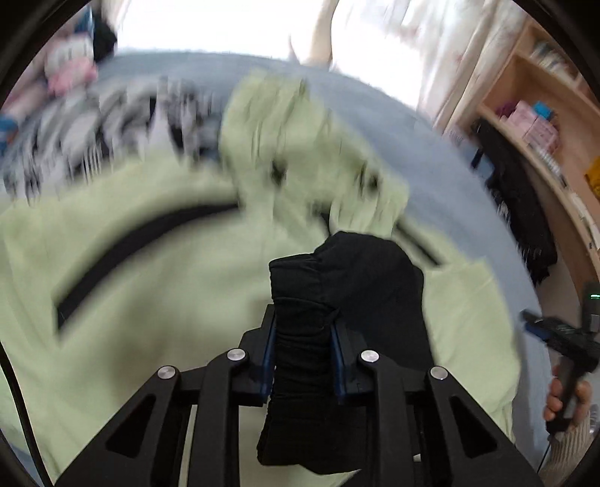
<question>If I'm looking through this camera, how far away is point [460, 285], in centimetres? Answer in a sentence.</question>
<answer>I'd say 24.7 centimetres.</answer>
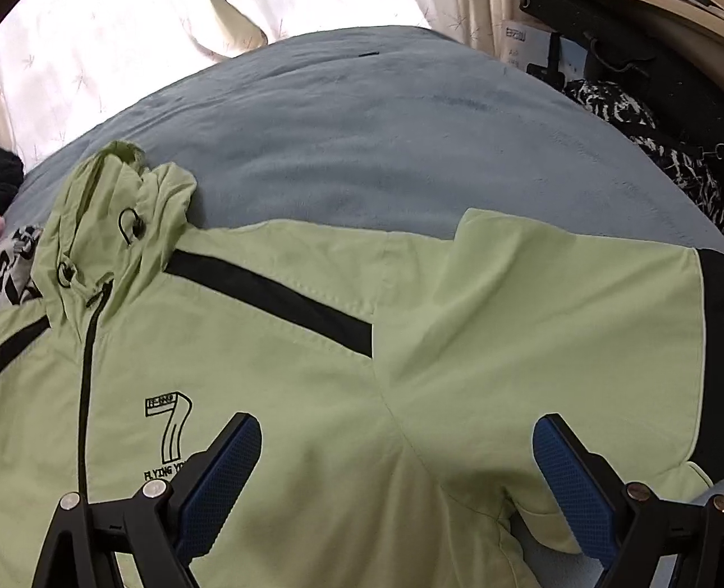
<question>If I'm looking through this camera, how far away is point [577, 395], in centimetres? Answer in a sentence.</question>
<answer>I'd say 15.5 centimetres.</answer>
